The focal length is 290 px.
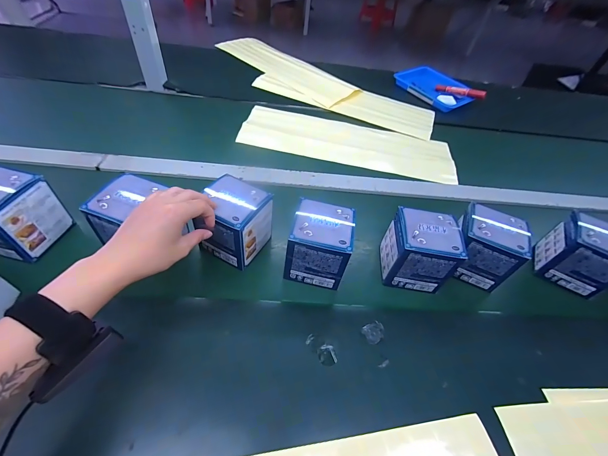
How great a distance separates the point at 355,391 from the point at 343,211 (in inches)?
8.63

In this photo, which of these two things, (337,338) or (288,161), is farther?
(288,161)

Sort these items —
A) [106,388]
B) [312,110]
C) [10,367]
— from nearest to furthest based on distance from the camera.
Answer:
1. [10,367]
2. [106,388]
3. [312,110]

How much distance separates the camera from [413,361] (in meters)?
0.36

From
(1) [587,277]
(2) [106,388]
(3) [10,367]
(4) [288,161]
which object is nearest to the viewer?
(3) [10,367]

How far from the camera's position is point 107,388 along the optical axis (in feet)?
0.99

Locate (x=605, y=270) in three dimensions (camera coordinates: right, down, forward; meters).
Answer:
(0.432, 0.061, 0.410)

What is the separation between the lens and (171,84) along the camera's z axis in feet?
2.35

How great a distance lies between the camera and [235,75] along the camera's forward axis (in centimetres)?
81.3

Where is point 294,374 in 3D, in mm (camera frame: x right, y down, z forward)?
(-12, 173, 337)

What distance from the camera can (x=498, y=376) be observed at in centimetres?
36.1

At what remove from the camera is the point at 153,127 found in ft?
2.15

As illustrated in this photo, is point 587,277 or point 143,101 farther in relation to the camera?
point 143,101

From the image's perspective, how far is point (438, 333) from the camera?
1.285 ft

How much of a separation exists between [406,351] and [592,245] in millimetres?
316

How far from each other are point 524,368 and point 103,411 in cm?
49.4

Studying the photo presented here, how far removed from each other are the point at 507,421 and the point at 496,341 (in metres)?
0.10

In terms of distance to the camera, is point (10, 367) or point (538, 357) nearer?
point (10, 367)

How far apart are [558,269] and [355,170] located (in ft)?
1.28

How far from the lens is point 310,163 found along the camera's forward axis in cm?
64.9

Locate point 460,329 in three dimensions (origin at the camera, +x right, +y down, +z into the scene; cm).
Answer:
(21.9, 14.3, 40.0)

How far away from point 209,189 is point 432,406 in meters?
0.39

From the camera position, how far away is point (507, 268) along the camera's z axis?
401 mm
